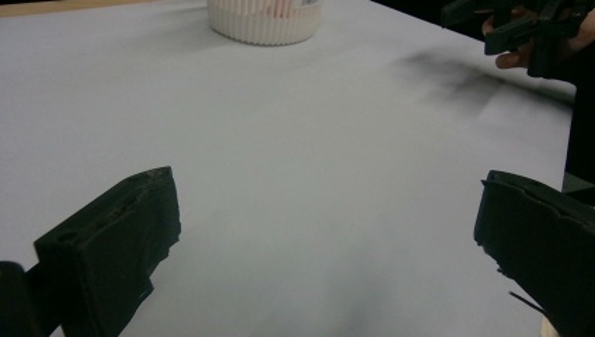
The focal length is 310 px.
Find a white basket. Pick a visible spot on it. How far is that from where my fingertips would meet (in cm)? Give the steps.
Where the fingertips would meet: at (323, 188), depth ≈ 11.4 cm
White basket: at (270, 23), depth ≈ 34.1 cm
Forward = object depth - fingertip depth = 34.1 - 11.4 = 22.7 cm
Right of the fingertips ≈ -4.1 cm
Down from the fingertips ≈ -17.1 cm
Distance = √(forward² + right² + down²) = √(22.7² + (-4.1)² + (-17.1)²) = 28.7 cm
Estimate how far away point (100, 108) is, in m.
0.226
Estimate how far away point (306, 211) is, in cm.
18.8
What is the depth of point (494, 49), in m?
0.295
